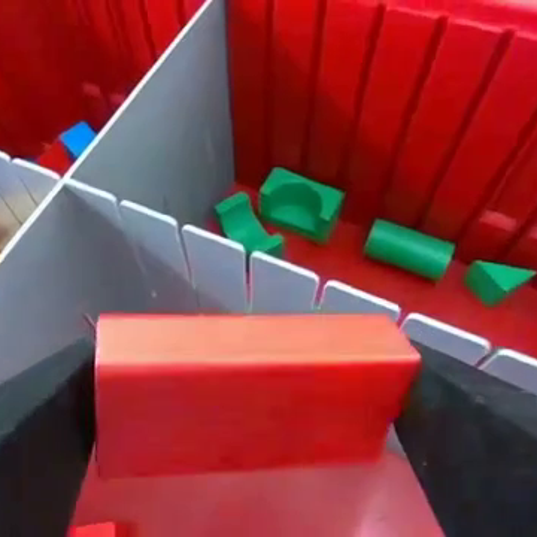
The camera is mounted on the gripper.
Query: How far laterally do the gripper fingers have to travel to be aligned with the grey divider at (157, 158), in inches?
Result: Left: 1.4 in.
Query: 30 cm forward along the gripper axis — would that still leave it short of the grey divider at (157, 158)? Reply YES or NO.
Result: NO.
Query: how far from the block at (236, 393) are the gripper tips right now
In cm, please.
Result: About 2.3 cm.
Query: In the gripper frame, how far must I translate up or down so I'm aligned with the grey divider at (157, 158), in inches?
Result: Up: 0.8 in.
